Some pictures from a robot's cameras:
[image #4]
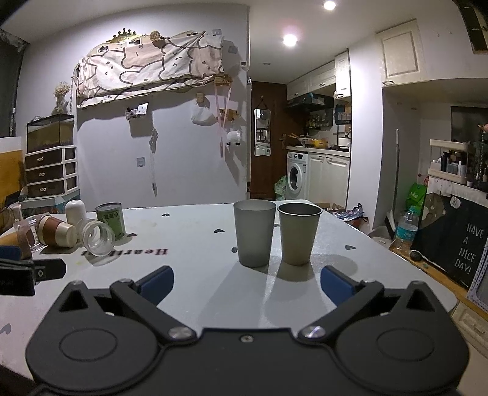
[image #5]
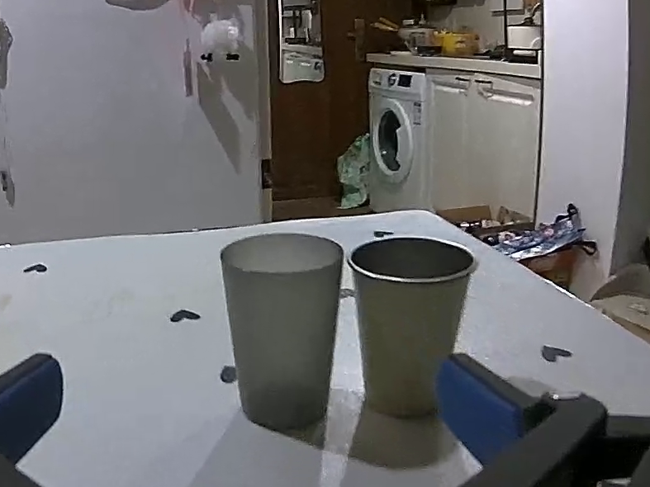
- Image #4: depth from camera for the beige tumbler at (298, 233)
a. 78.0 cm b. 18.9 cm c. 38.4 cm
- c.
